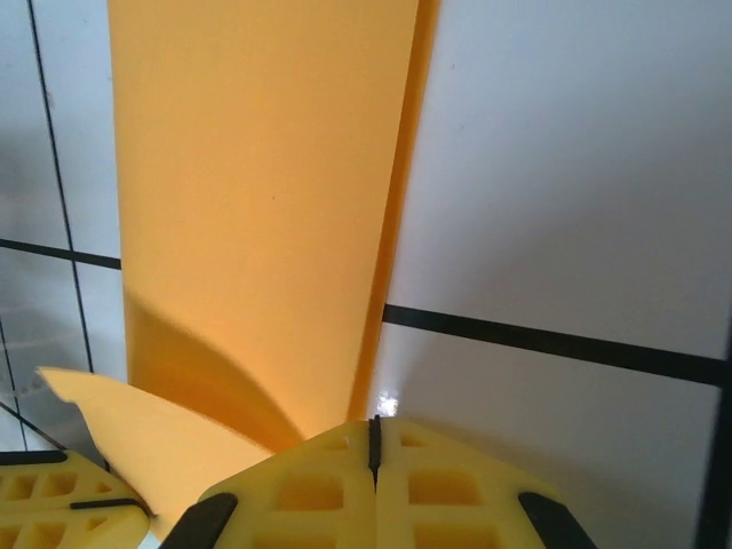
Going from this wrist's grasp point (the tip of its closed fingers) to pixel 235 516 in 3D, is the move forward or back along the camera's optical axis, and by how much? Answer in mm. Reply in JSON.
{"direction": "back", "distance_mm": 34}

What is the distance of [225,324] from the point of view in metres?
0.124

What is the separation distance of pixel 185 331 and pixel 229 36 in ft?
0.267

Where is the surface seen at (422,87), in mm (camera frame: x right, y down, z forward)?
(10, -34, 79)

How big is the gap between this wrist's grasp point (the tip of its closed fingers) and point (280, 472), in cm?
2.8

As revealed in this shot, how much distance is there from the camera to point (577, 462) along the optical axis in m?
0.077

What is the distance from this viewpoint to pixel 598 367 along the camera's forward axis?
72 mm

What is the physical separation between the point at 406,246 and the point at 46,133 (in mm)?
154

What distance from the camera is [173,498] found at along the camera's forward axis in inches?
6.17

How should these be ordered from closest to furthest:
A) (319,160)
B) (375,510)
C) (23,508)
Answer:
(375,510) → (319,160) → (23,508)

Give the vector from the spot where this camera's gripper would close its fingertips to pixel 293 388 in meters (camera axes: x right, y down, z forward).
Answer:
(-0.020, -0.007, 0.020)

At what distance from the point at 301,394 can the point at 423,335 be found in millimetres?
39

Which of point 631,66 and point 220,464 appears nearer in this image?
point 631,66

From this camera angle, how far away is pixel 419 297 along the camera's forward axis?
0.289 ft

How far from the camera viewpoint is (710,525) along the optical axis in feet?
0.220

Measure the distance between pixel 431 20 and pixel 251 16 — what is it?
0.145 ft

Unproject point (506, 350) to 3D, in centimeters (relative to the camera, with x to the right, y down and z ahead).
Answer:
(2.5, 1.3, 8.0)

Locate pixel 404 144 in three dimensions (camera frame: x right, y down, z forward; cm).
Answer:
(0.7, -2.5, 8.3)

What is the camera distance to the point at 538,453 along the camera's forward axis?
0.080 meters

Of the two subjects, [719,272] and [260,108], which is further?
[260,108]

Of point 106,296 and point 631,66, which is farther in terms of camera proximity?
point 106,296

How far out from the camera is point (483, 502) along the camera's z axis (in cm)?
6.2

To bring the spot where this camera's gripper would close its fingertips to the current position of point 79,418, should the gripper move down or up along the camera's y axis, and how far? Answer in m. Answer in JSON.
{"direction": "down", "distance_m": 0.028}

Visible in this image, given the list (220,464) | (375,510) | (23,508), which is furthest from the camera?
(23,508)

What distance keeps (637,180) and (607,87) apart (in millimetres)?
14

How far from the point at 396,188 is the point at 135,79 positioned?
0.090m

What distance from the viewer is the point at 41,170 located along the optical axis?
6.79 inches
